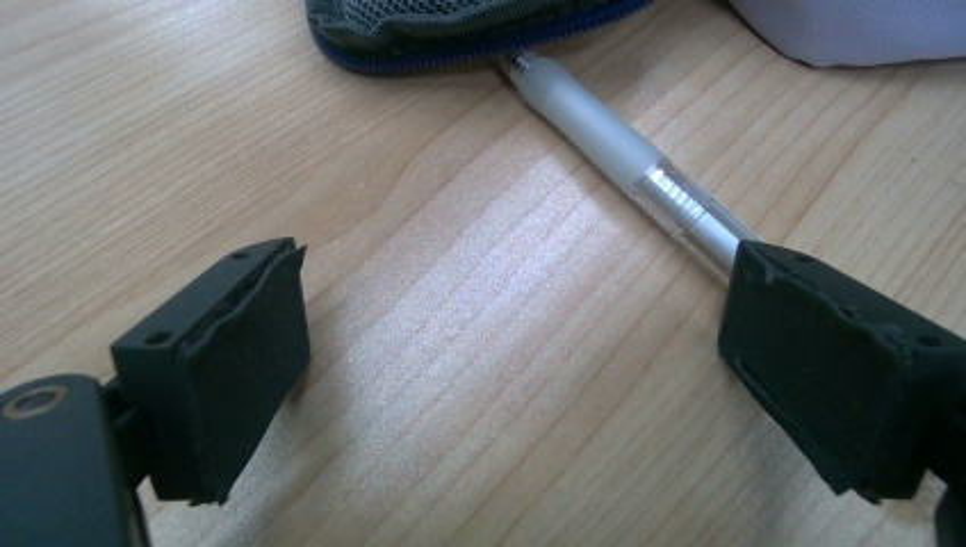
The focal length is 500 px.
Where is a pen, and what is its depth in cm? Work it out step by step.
Location: (673, 199)
Edges: (608, 178), (643, 139)
Size in pixels = √((643 - 608)² + (178 - 139)²) = 52 px
Physical size ≈ 1.1 cm
Depth = focal length · physical size / size in pixels = 500 · 1.1 / 52 = 10.6 cm
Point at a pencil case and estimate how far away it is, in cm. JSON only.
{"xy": [381, 37], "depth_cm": 11.5}
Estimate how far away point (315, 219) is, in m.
0.112
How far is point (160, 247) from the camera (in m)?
0.109
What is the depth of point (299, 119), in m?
0.124
